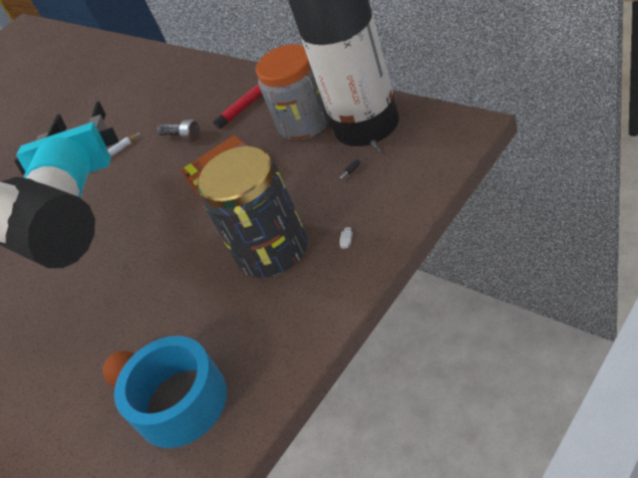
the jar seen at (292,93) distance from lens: 35.8 inches.
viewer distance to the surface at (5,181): 28.6 inches.
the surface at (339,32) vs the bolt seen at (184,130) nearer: The surface at (339,32).
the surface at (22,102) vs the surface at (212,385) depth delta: 22.4 inches.
